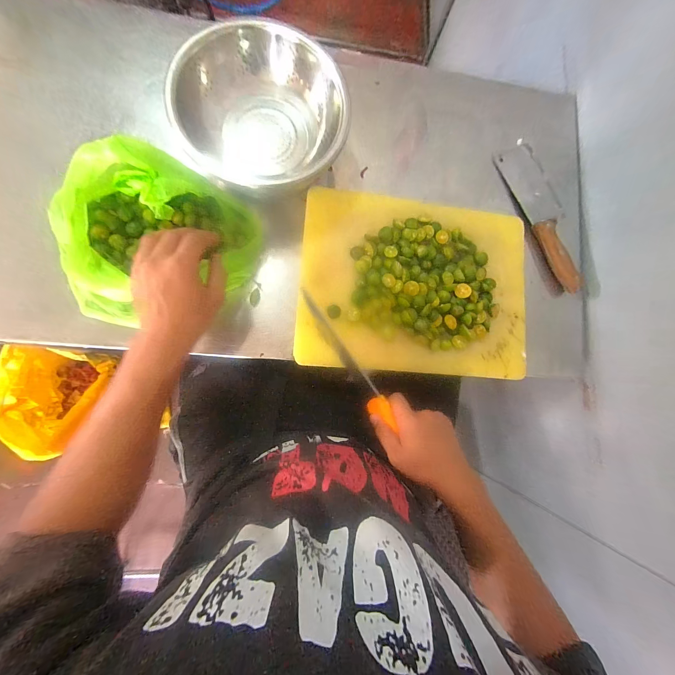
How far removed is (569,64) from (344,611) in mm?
1027

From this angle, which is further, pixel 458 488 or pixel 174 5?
pixel 174 5

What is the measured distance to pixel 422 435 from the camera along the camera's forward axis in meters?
0.362

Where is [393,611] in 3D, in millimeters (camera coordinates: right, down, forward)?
(39, 190, 199)

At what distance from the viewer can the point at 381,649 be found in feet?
0.588

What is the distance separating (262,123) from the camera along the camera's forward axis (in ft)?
1.495

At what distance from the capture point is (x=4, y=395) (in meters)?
0.743

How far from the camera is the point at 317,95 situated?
16.61 inches

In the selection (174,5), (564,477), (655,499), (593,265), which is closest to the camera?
(655,499)

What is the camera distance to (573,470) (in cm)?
58.1

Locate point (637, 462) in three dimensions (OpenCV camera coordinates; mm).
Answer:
(473, 197, 453)

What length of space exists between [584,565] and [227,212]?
2.865 ft

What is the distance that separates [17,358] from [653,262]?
1352 mm

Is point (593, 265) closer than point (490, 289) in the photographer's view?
No

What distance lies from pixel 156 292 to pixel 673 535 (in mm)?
759

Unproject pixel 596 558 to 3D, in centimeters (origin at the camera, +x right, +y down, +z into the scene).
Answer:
(45.4, 38.7, 50.4)

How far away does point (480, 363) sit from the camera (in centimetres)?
48.5

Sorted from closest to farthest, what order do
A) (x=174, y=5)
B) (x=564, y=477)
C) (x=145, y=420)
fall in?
(x=145, y=420) → (x=564, y=477) → (x=174, y=5)

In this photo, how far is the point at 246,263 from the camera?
0.475 m

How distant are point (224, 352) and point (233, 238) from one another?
0.618 ft

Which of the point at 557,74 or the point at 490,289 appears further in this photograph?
the point at 557,74

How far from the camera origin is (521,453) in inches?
27.97

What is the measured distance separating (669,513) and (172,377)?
703mm
